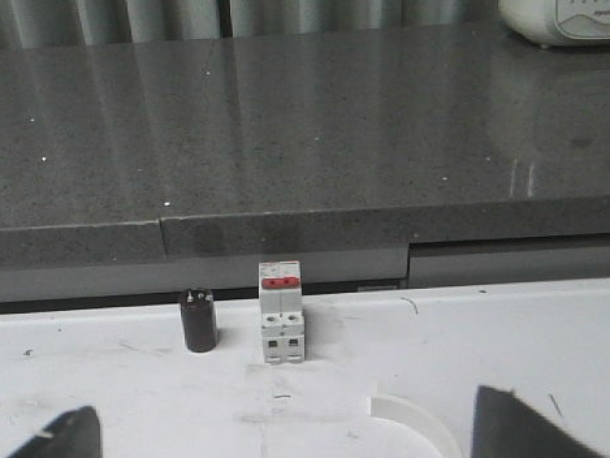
> How long is the breaker in actual size?
Approx. 8.4 centimetres.
> please estimate depth for the breaker
Approx. 52.3 centimetres.
> What's the minimum gripper opening that fits around the dark cylinder?
Approx. 2.7 centimetres.
> need width of the breaker
Approx. 3.3 centimetres.
> Roughly how long would you say the dark cylinder is?
Approx. 5.6 centimetres.
> Determine the distance from the breaker at pixel (278, 277) to the dark cylinder at pixel (195, 301).
Approx. 7.4 centimetres.
